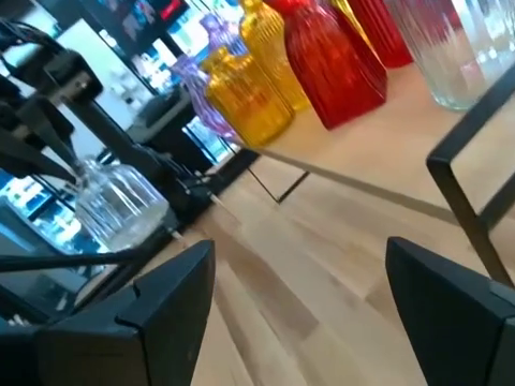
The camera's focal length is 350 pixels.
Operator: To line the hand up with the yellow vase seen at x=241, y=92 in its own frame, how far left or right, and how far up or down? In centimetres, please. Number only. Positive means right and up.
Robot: -3.6, 3.0
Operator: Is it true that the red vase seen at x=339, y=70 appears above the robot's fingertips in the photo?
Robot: yes
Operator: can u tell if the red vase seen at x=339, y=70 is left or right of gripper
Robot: right
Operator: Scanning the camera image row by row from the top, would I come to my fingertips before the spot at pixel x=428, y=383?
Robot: yes
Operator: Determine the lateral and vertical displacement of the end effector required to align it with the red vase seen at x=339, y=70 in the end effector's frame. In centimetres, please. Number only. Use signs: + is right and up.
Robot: 4.1, 5.2
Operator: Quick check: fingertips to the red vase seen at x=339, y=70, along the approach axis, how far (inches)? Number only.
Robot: 6.8
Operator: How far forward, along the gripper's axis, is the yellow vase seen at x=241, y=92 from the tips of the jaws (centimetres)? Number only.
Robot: 24.1
